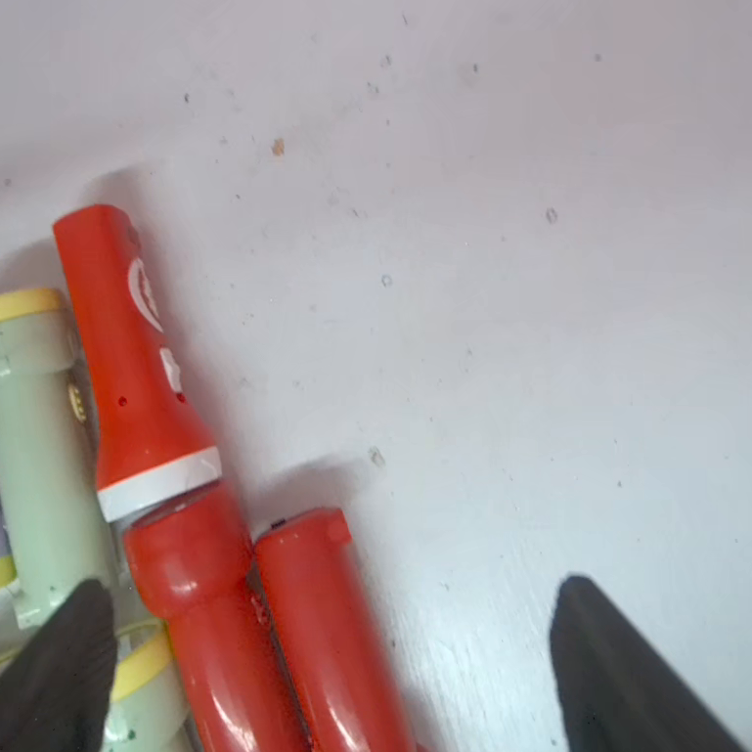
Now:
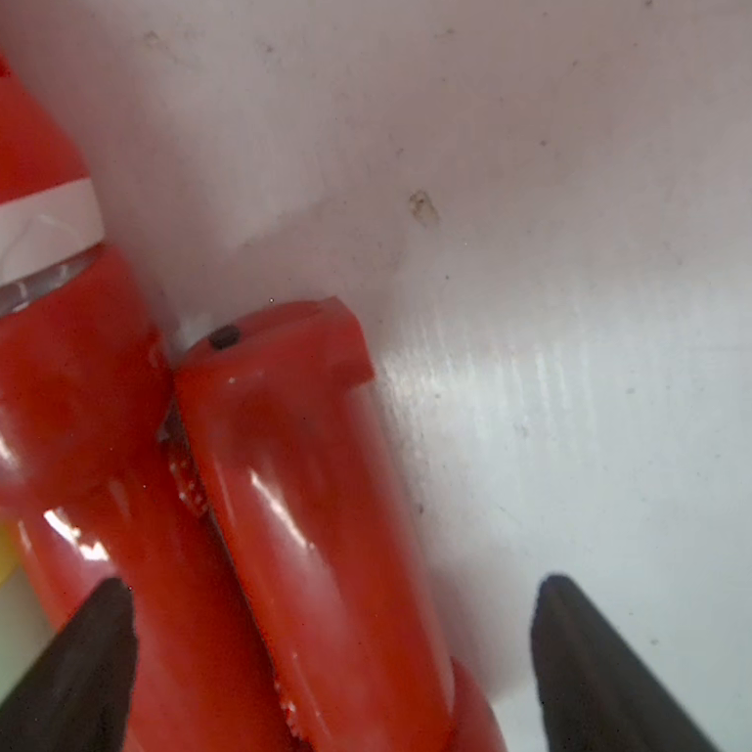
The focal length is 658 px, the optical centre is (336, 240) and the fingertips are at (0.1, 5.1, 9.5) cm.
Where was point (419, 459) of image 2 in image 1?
[390, 609]
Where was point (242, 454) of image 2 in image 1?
[286, 584]
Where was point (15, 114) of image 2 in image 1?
[190, 418]
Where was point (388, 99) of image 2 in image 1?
[354, 403]
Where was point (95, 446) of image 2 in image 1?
[215, 577]
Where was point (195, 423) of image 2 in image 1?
[263, 570]
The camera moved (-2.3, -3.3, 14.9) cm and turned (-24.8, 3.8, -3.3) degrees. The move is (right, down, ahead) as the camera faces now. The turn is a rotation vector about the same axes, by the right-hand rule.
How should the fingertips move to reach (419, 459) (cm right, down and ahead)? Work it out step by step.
In image 1: (390, 609)
Lens distortion: small, but non-square pixels can throw off triangulation
Depth ~ 15.5 cm
Right of the camera ~ 2.0 cm
Down from the camera ~ 4.8 cm
Offset = (right, down, depth) - fingertips = (2.0, 4.8, 15.5) - (0.1, 5.1, 9.5) = (1.9, -0.3, 6.0) cm
Between the fingers? no
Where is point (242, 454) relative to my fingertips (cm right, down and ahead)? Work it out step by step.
In image 1: (286, 584)
Lens distortion: small, but non-square pixels can throw off triangulation
Depth ~ 11.9 cm
Right of the camera ~ -1.7 cm
Down from the camera ~ 3.6 cm
Offset = (right, down, depth) - fingertips = (-1.7, 3.6, 11.9) - (0.1, 5.1, 9.5) = (-1.8, -1.5, 2.4) cm
Between the fingers? no
